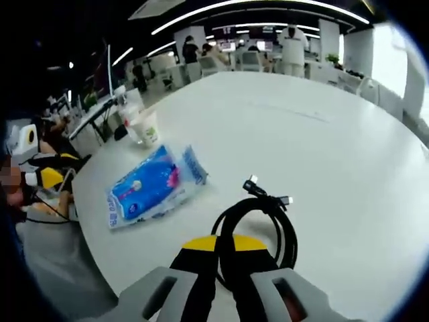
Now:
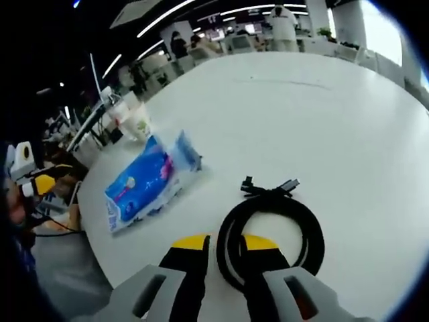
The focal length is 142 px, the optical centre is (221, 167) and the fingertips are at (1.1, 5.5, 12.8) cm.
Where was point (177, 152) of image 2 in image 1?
[184, 165]
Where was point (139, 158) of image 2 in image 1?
[147, 164]
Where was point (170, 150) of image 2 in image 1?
[178, 162]
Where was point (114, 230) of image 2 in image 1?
[114, 226]
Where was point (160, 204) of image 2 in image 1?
[165, 210]
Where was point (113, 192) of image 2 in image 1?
[119, 192]
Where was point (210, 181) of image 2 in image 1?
[213, 195]
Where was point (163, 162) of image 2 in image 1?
[170, 171]
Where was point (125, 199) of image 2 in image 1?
[130, 200]
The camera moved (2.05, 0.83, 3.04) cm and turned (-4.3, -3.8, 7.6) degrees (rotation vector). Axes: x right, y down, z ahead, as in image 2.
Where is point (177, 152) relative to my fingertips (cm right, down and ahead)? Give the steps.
In image 1: (184, 165)
Lens distortion: small
Without the rotation = (184, 165) rotated by (4.3, 3.8, -7.6) degrees = (193, 159)
Disparity in x = 193 − 177 = 16 px
Pixels from centre = 193 − 221 = -28 px
Depth = (focal length × move right − pixels from centre × move ahead) / disparity = (142 × 2.05 − (-28) × 3.04) / 16 = (291.1 − (-85.12)) / 16 = 376.22 / 16 = 23.5 cm
Right of the camera ≈ -7.6 cm
Down from the camera ≈ -2.5 cm
Offset = (right, down, depth) − fingertips = (-7.6, -2.5, 23.5) − (1.1, 5.5, 12.8) = (-8.7, -8.0, 10.7) cm
Would closing now pinch that exact spot? no
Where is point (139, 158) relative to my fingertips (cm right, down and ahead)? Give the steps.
In image 1: (147, 164)
Lens distortion: too large to triangulate
Depth by eye ≈ 20.8 cm
Right of the camera ≈ -13.7 cm
Down from the camera ≈ -1.4 cm
Offset = (right, down, depth) − fingertips = (-13.7, -1.4, 20.8) − (1.1, 5.5, 12.8) = (-14.8, -6.9, 8.0) cm
Would closing now pinch that exact spot? no
